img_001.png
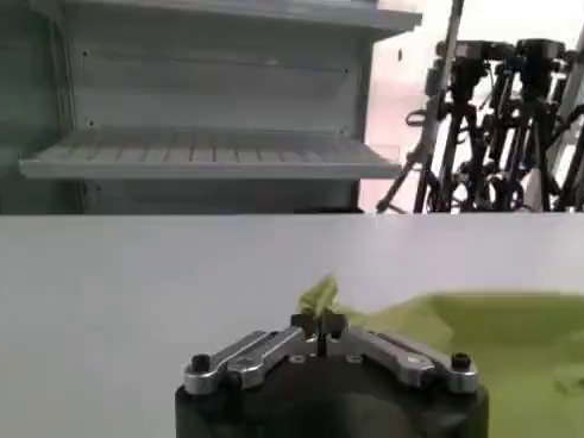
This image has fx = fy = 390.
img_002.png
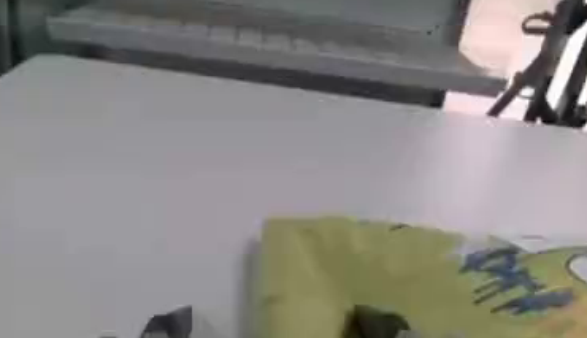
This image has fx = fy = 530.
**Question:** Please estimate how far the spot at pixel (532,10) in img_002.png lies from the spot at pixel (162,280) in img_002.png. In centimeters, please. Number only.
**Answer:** 143.4

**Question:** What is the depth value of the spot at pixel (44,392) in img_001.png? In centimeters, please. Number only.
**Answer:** 23.2

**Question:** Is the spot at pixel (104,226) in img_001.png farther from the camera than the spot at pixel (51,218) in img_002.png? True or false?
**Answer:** True

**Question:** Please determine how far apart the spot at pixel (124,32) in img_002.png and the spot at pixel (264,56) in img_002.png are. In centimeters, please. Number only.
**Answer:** 26.9

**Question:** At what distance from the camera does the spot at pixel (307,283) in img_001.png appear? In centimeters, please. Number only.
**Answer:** 36.3

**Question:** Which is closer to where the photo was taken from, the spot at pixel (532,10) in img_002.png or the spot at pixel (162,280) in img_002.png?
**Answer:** spot at pixel (162,280) in img_002.png

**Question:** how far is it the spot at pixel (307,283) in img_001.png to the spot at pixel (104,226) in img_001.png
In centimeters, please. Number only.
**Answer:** 24.8

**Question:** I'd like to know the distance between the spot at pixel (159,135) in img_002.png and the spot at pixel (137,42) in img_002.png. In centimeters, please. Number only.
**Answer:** 65.4

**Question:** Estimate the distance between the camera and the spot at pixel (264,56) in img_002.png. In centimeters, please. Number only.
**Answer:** 101.9

